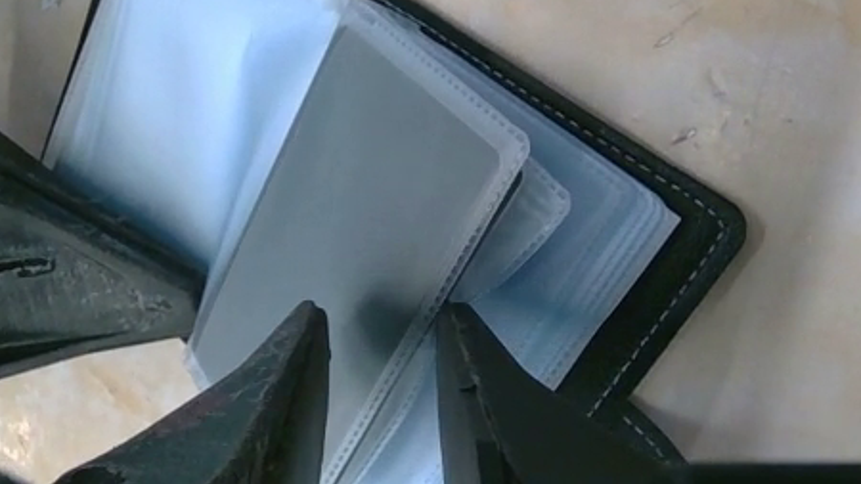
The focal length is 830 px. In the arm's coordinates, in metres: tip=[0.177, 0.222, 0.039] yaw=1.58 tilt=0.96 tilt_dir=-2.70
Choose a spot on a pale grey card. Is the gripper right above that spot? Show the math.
Pale grey card: pixel (360, 198)
Where the gripper would land: (410, 309)
Offset right in the picture ~ -0.012 m
Offset up in the picture ~ 0.021 m
Picture right, in the arm's axes = (cos(yaw), sin(yaw)) = (cos(1.58), sin(1.58)) = (-0.009, 1.000)
Picture up, in the arm's axes = (-sin(yaw), cos(yaw)) = (-1.000, -0.009)
Move = offset right * picture right + offset up * picture up = -0.012 * (-0.009, 1.000) + 0.021 * (-1.000, -0.009) = (-0.021, -0.012) m
New position = tip + move = (0.177, 0.222) + (-0.021, -0.012) = (0.156, 0.210) m
Distance to move = sqrt((-0.021)**2 + (-0.012)**2) = 0.024 m
Lined up (within 0.02 m)? 0.024 >= 0.02, so no
